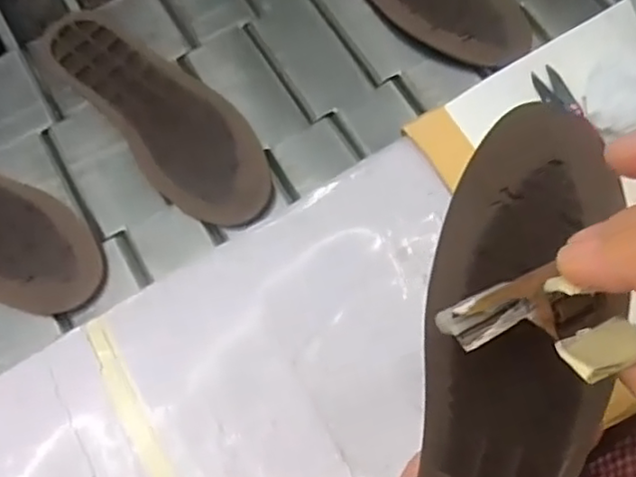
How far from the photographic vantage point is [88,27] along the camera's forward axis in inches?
25.31

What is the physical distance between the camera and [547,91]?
17.82 inches

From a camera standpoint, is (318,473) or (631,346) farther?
(318,473)

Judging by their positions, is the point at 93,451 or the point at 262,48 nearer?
the point at 93,451

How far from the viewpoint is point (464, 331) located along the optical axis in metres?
0.211

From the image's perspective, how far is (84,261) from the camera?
1.773 ft

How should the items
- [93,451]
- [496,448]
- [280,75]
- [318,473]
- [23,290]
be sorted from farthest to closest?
[280,75], [23,290], [93,451], [318,473], [496,448]

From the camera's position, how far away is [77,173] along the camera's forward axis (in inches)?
23.05

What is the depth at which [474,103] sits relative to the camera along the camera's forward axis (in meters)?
0.467

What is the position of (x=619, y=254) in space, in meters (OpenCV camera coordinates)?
(0.078, 0.004, 0.155)

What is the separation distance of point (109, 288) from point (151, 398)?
4.92 inches

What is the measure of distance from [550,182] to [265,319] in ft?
0.786

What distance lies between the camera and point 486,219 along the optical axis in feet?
0.792

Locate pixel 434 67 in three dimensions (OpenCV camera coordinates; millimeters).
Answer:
(103, -143, 554)

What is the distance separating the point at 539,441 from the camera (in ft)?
0.786

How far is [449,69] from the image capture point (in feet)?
1.796

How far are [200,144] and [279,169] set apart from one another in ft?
0.223

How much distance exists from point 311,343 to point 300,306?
0.090 ft

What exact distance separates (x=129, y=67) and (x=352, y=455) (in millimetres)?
397

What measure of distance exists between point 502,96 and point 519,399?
285 mm

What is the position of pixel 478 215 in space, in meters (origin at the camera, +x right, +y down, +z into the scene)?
(0.063, -0.008, 0.241)

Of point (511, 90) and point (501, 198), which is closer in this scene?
point (501, 198)

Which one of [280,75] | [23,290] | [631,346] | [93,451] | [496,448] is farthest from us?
[280,75]
